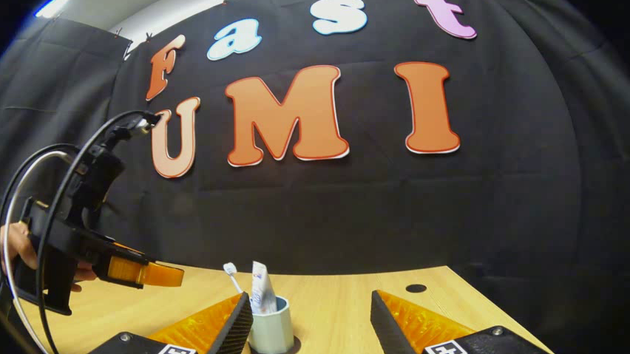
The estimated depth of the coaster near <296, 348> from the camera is 28.3 centimeters.
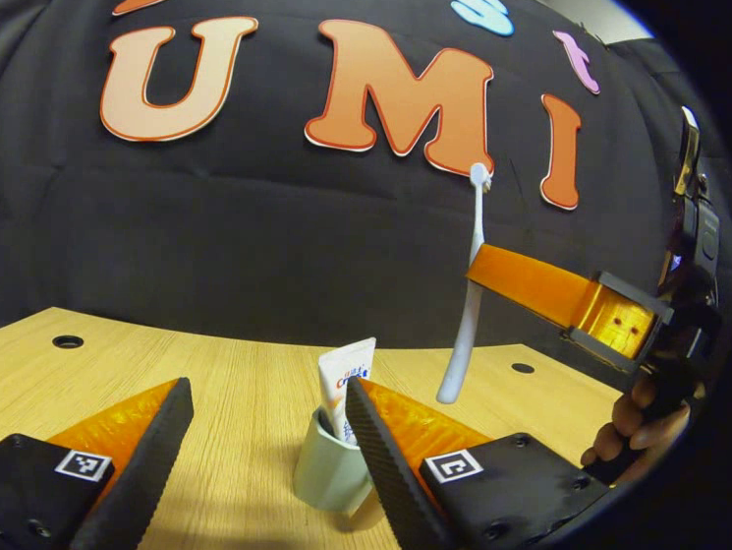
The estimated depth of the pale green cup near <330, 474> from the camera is 20.6 centimeters.
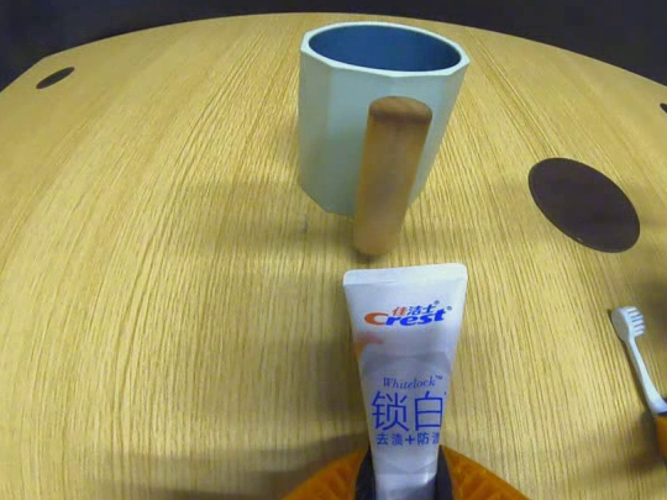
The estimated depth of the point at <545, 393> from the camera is 13.8 centimeters.
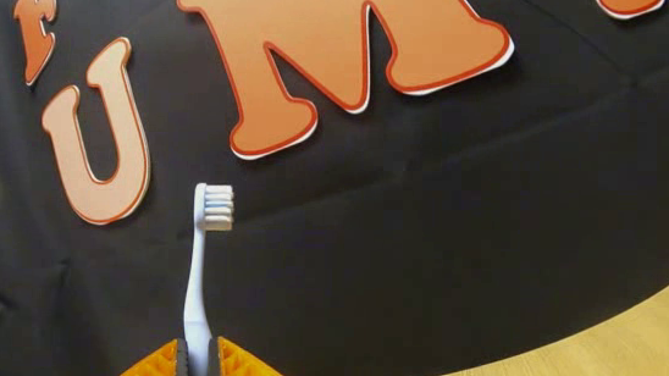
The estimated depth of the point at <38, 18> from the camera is 60.6 centimeters.
